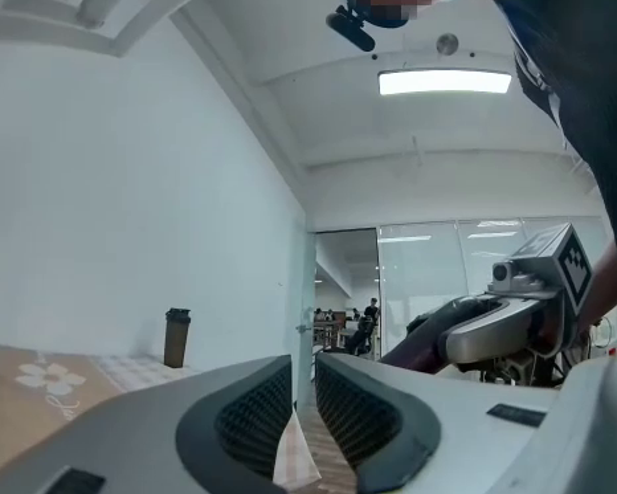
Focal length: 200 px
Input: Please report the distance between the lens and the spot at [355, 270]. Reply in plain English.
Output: Roughly 3.97 meters.
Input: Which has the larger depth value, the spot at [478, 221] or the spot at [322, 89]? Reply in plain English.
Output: It's the spot at [478, 221].
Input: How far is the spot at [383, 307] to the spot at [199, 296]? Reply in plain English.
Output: They're about 2.20 meters apart.
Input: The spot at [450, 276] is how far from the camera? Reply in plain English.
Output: About 2.27 meters.
